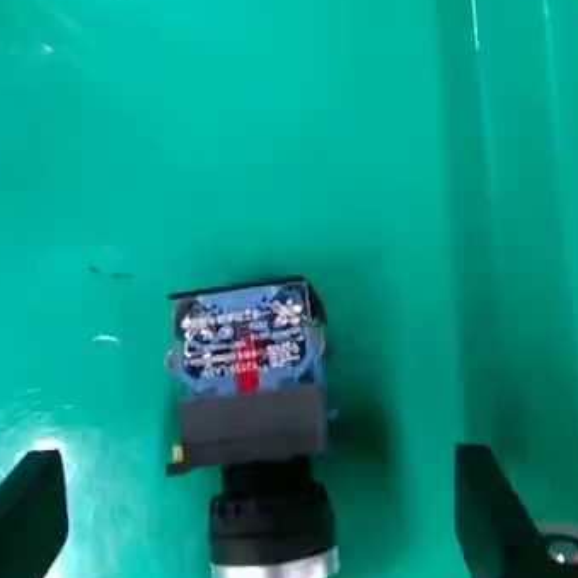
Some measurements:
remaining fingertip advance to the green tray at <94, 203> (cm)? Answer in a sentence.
The approach depth from the fingertips to the green tray at <94, 203> is about 4.3 cm.
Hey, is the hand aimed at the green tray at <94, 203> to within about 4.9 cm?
No
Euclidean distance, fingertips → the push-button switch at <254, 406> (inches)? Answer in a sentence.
Measured from the fingertips, the push-button switch at <254, 406> is 0.6 in away.
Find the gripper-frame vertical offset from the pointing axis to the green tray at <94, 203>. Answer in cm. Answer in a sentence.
The up/down move of the end effector in its own frame that lines it up with the green tray at <94, 203> is 5.5 cm up.
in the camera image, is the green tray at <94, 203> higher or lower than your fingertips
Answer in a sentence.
In the camera image, the green tray at <94, 203> appears higher than the fingertips.
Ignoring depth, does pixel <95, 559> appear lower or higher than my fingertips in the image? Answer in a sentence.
Pixel <95, 559> is lower in the image.
